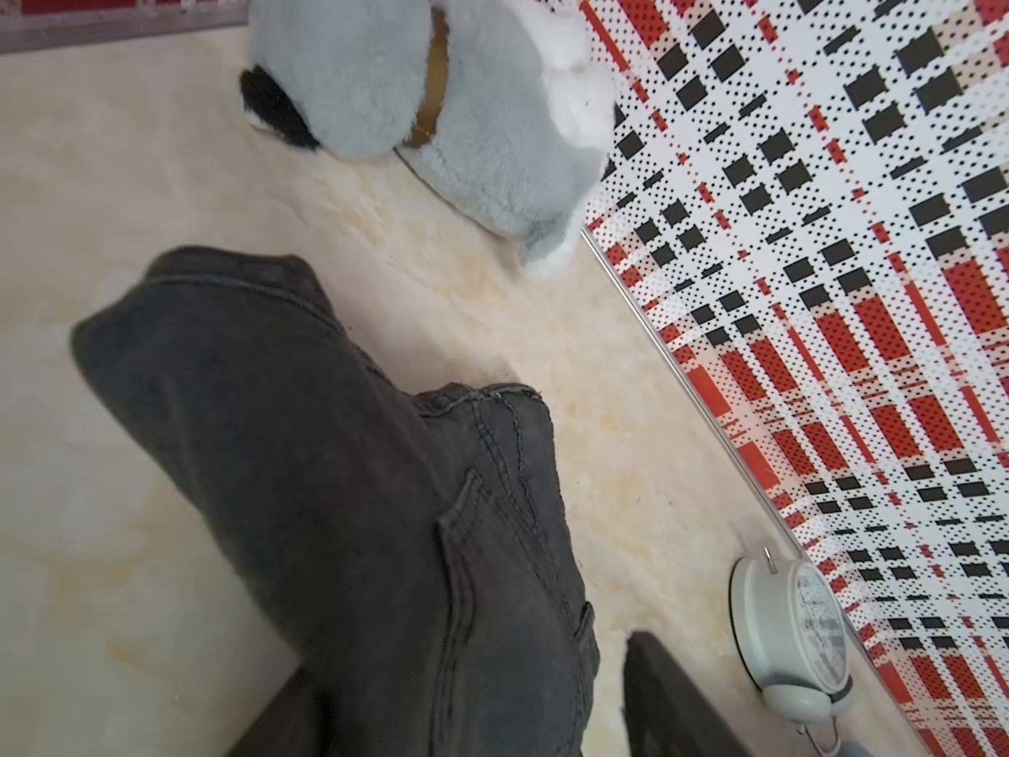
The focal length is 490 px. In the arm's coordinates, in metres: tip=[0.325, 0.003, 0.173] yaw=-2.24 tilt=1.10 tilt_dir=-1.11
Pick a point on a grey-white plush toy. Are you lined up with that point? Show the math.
Grey-white plush toy: at (430, 101)
Going straight down, the gripper lands at: (238, 654)
Gap right in the image: about 0.030 m
Gap up in the image: about 0.283 m
Image right, in the arm's axes = (cos(yaw), sin(yaw)) = (cos(-2.24), sin(-2.24)) = (-0.620, -0.784)
Image up, in the arm's axes = (-sin(yaw), cos(yaw)) = (0.784, -0.620)
Move = gap right * image right + gap up * image up = 0.030 * (-0.620, -0.784) + 0.283 * (0.784, -0.620) = (0.203, -0.199) m
New position = tip + move = (0.325, 0.003) + (0.203, -0.199) = (0.528, -0.196) m
Length of the move = sqrt(0.203^2 + (-0.199)^2) = 0.284 m
Lined up (within 0.02 m)? 0.284 >= 0.02, so no
